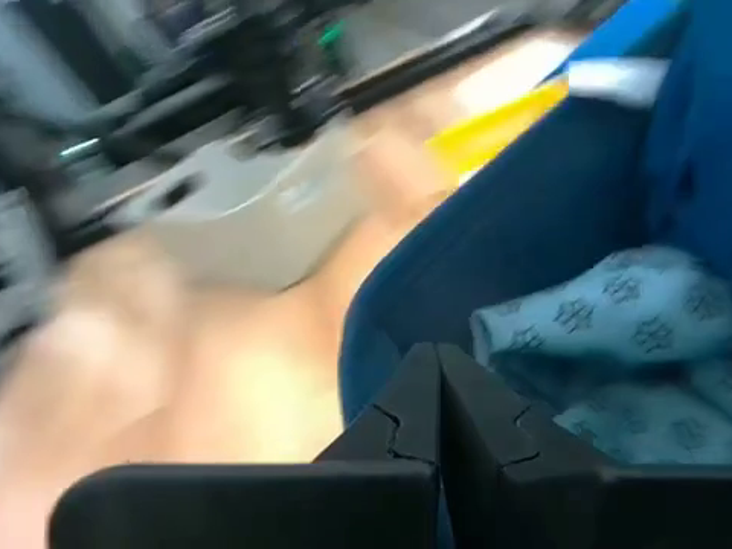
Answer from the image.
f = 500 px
Q: distance between the patterned light-blue cloth at (612, 327) and the point at (569, 205)? Answer in a sentence.
It's about 4.6 centimeters.
In this picture, how far from the camera is the patterned light-blue cloth at (612, 327)? Answer in a sentence.
It's roughly 15.4 centimeters from the lens.
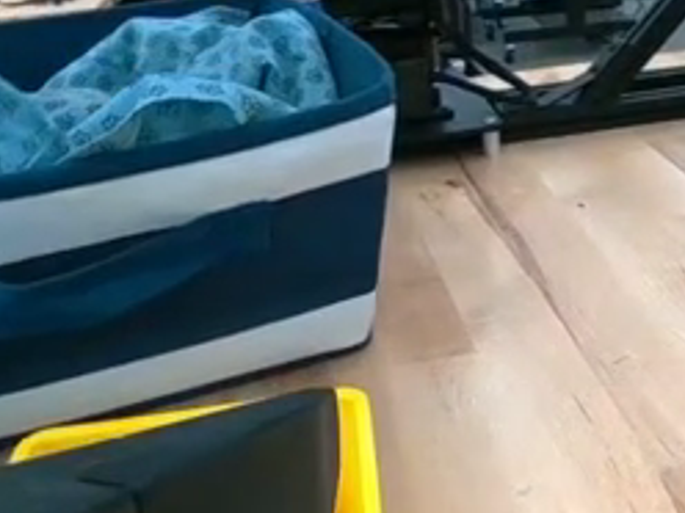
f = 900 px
Q: distance between the point at (620, 453) and the point at (412, 346)? Answer in a sentence.
It's about 12.5 centimeters.
In this picture, how far from the camera is the point at (404, 39)? Answer in a sentence.
It's roughly 63.8 centimeters from the lens.
